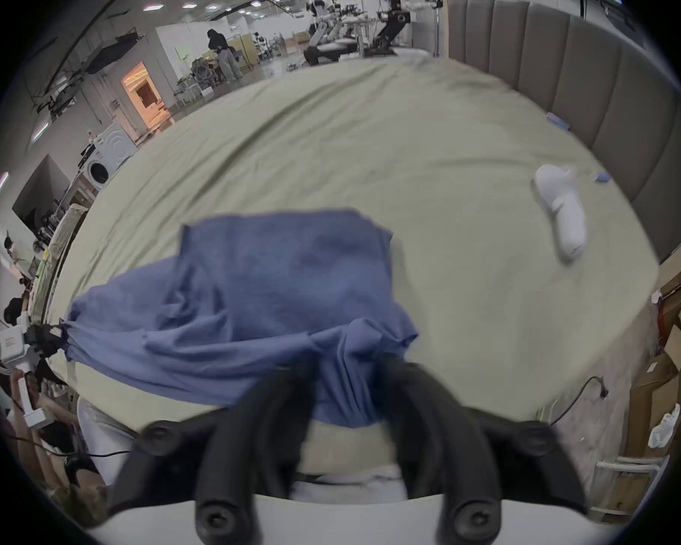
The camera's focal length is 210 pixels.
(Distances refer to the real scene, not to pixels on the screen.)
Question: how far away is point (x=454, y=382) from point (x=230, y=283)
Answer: About 18.7 centimetres.

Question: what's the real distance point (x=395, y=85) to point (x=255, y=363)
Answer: approx 57.3 centimetres

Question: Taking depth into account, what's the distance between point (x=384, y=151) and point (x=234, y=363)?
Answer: Roughly 27.4 centimetres.

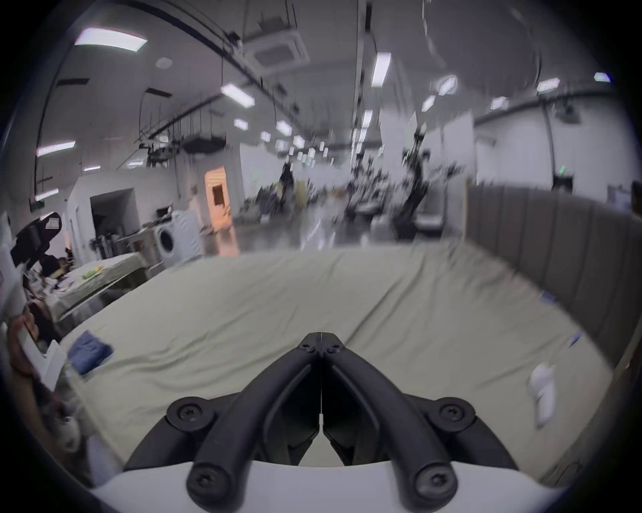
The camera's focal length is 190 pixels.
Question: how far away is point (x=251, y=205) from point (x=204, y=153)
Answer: About 323.4 centimetres.

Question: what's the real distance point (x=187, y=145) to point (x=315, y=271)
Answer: approx 760.1 centimetres

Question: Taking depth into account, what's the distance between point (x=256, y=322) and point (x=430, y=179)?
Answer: Roughly 250.1 centimetres.

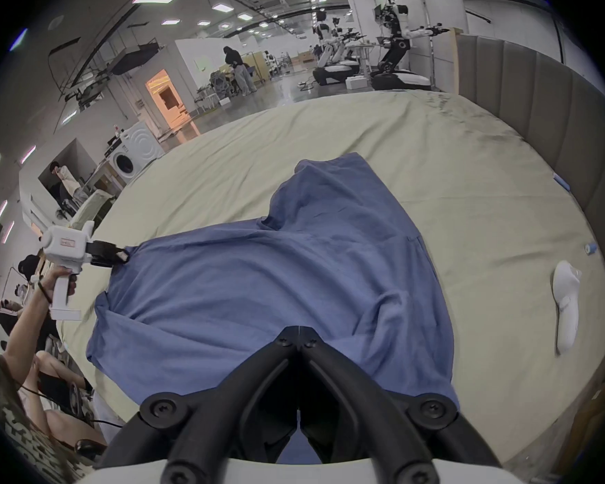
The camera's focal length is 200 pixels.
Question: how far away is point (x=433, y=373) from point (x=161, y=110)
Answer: About 872.2 centimetres.

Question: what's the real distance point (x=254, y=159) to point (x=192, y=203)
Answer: approx 18.4 centimetres

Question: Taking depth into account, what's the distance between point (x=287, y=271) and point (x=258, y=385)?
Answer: Roughly 16.7 centimetres.

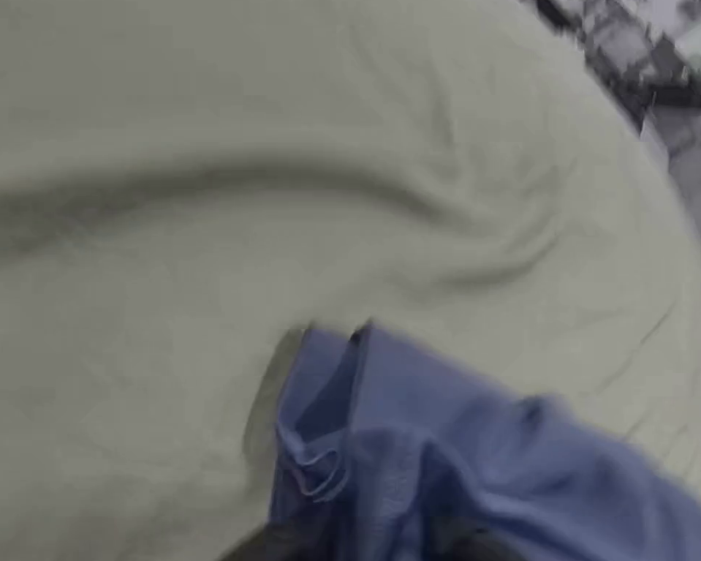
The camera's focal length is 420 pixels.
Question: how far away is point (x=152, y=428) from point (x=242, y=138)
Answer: About 11.6 centimetres.

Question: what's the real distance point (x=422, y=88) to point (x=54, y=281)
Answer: approx 25.1 centimetres

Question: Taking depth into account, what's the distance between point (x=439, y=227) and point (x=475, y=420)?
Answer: Roughly 11.3 centimetres.

